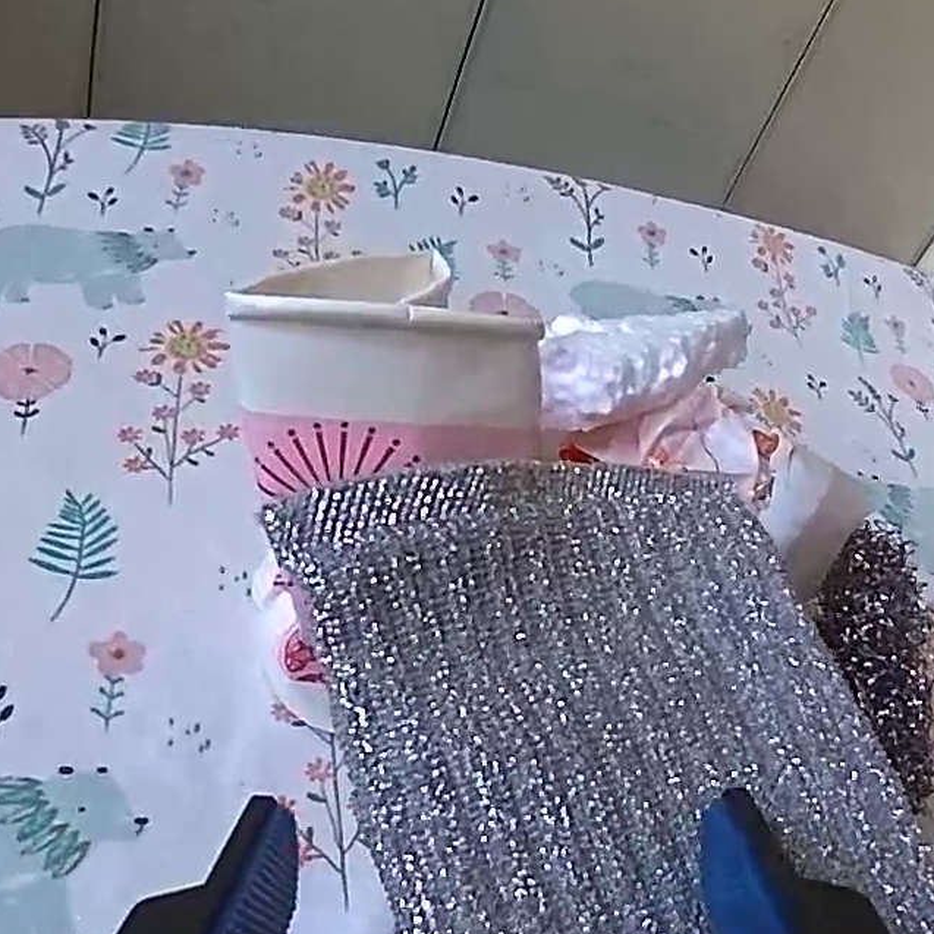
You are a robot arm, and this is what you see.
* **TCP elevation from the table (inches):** 1.5
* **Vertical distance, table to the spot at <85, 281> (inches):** 0.0
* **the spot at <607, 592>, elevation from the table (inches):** 2.2
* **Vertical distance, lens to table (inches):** 6.3
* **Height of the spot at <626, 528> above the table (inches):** 2.3
